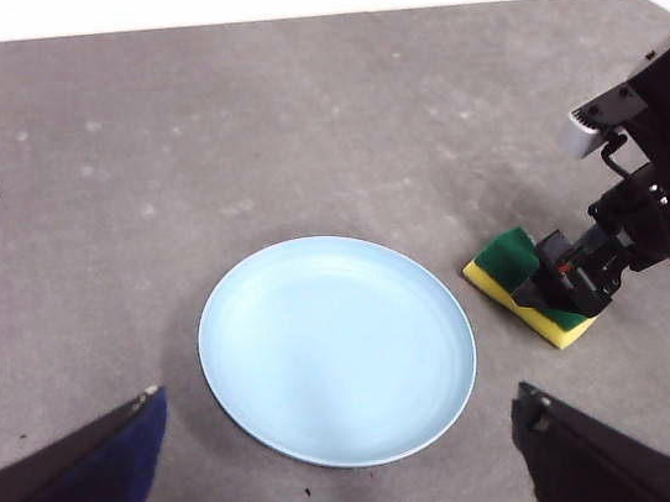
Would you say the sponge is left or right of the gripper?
The sponge? right.
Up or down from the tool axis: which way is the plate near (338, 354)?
You'd move down.
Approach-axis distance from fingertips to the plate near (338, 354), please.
Around 265 mm forward.
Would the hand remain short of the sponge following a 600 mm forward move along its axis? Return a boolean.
false
